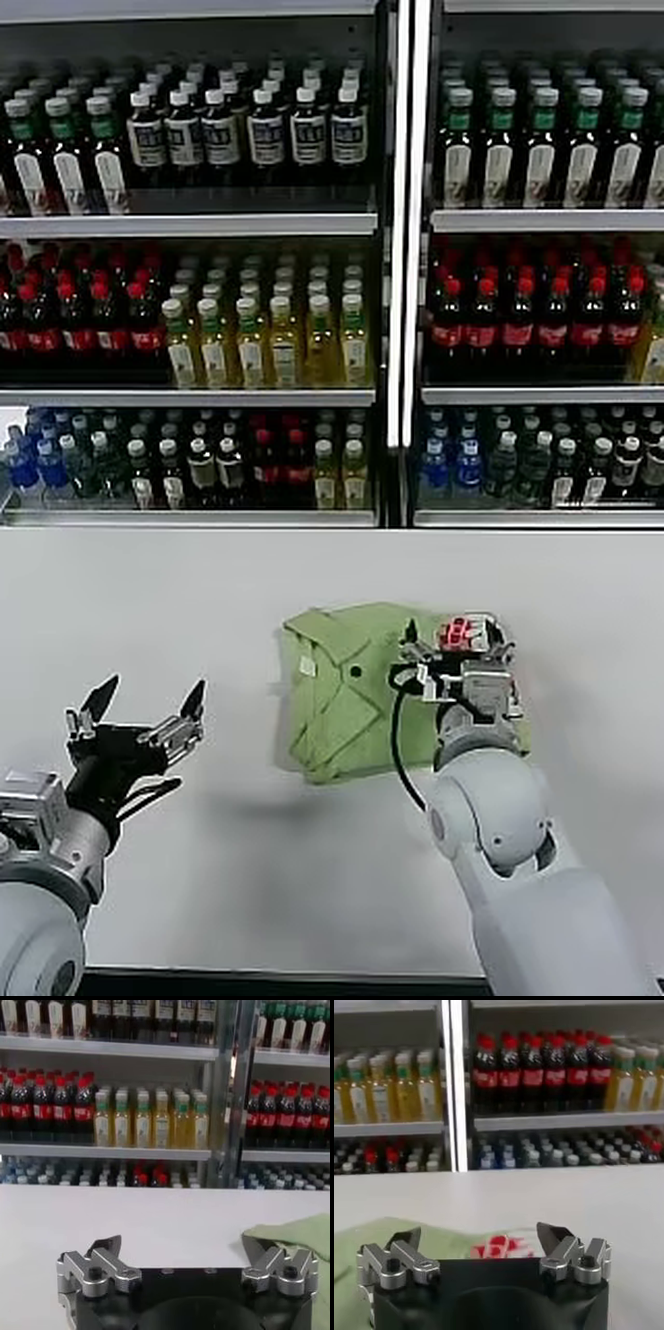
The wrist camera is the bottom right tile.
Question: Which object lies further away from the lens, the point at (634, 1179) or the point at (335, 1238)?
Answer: Comparing how far the point at (634, 1179) and the point at (335, 1238) are from the camera, the farther is the point at (634, 1179).

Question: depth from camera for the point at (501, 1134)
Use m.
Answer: Measured from the camera, the point at (501, 1134) is 1.225 m away.

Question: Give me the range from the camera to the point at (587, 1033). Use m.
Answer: Along the camera's viewing axis, the point at (587, 1033) is 1.067 m out.

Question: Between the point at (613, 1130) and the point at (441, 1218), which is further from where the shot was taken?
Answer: Of the point at (441, 1218) and the point at (613, 1130), the one sitting further away is the point at (613, 1130).

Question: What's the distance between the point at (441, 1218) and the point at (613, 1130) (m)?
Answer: In the real scene, the point at (441, 1218) and the point at (613, 1130) are separated by 1.084 m, point to point.

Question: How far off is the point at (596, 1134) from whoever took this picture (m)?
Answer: The camera is separated from the point at (596, 1134) by 1.241 m.

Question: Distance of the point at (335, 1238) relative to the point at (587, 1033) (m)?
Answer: The distance from the point at (587, 1033) to the point at (335, 1238) is 1.053 m.

